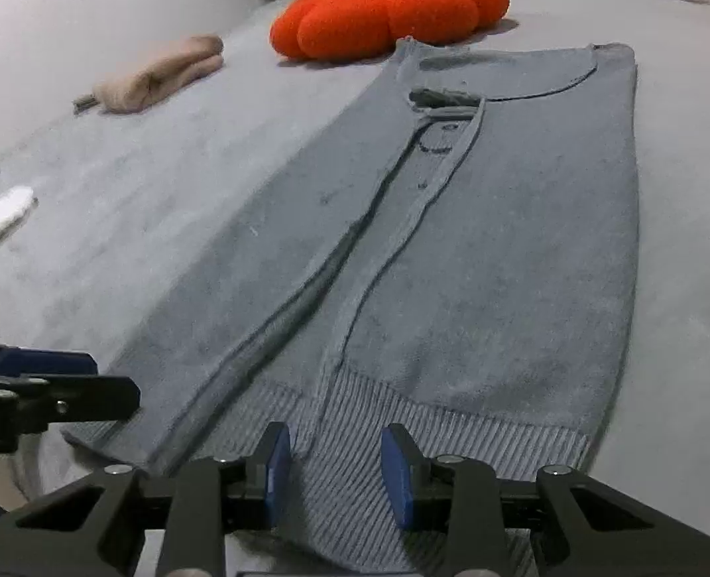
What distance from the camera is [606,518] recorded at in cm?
6.9

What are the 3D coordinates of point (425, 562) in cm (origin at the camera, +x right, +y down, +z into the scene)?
(1.9, 7.1, 11.5)

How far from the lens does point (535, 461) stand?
0.14m

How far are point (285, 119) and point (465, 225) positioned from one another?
0.31 meters

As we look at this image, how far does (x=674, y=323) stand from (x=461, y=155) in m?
0.17

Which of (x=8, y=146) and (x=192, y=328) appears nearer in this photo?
(x=192, y=328)

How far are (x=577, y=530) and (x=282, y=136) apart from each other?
1.446ft

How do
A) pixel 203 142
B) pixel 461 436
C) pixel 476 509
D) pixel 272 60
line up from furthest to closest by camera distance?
pixel 272 60 > pixel 203 142 > pixel 461 436 > pixel 476 509

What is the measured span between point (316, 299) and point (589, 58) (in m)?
0.39

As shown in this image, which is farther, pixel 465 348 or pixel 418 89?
pixel 418 89

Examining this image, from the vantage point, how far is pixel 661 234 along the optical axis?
218 mm

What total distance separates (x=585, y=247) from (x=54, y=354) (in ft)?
0.87

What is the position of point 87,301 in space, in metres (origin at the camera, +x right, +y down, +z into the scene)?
(-0.185, 0.007, 0.308)

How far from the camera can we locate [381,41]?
2.018 feet

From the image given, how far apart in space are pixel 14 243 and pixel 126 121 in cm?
39.4

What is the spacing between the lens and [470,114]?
1.202ft

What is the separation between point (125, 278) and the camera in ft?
1.04

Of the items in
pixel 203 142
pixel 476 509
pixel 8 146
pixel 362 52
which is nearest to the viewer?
pixel 476 509

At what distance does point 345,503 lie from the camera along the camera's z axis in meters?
0.15

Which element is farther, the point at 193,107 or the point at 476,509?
the point at 193,107

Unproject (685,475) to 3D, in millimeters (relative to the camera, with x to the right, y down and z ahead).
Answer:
(109, 59, 127)

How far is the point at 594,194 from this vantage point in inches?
9.56

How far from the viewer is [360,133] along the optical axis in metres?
0.39
